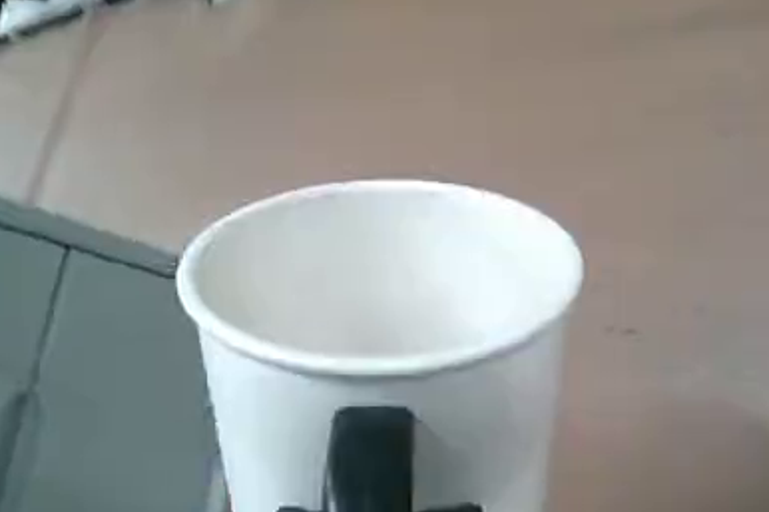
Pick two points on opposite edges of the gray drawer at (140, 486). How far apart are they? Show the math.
Physical span ≈ 14.1 cm
Endpoints: (22, 456), (205, 504)
Span in pixels = sqrt((205 - 22)^2 + (504 - 456)^2) = 189 px
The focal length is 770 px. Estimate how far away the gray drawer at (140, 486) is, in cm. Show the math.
Depth = focal length * physical span / span in pixels = 770 * 14.1 / 189 = 57.4 cm
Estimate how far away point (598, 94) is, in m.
0.459
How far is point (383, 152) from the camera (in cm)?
59.3
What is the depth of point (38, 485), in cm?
51.6
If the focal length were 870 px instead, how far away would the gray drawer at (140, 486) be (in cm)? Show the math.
Depth = focal length * physical span / span in pixels = 870 * 14.1 / 189 = 64.9 cm
